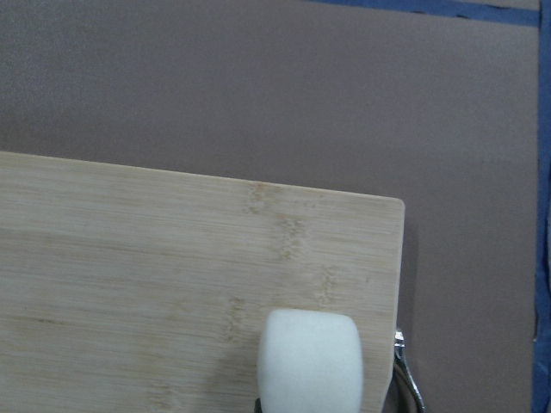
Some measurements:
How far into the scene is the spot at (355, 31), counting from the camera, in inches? Roughly 8.4 in.
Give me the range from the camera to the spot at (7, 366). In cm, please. Roughly 17.5 cm.
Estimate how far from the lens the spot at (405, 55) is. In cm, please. Roughly 21.3 cm.
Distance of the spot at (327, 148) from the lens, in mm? Roughly 205 mm.
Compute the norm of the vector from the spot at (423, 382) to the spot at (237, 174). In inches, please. Roughly 5.3 in.
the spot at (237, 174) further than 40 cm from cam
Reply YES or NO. NO.
